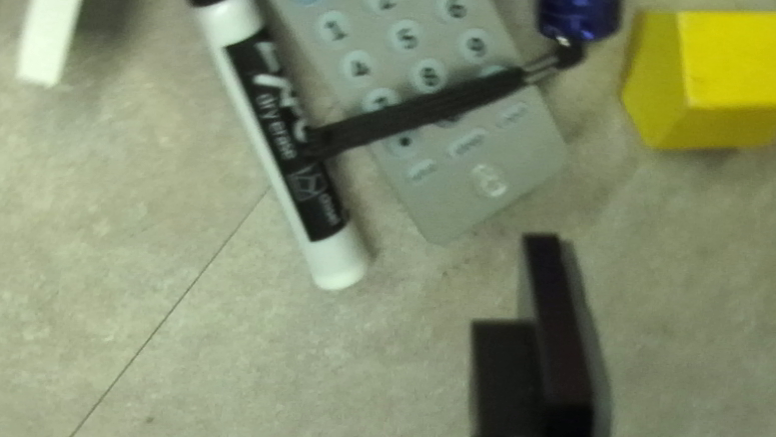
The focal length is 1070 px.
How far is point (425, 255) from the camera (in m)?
0.34
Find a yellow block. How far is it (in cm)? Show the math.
Location: (721, 62)
Opposite edges: (716, 12), (716, 147)
Span in the image = 147 - 12 = 135 px
Physical span ≈ 3.9 cm
Distance = focal length * physical span / span in the image = 1070 * 3.9 / 135 = 30.9 cm
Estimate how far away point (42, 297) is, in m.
0.31
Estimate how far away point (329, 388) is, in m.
0.35
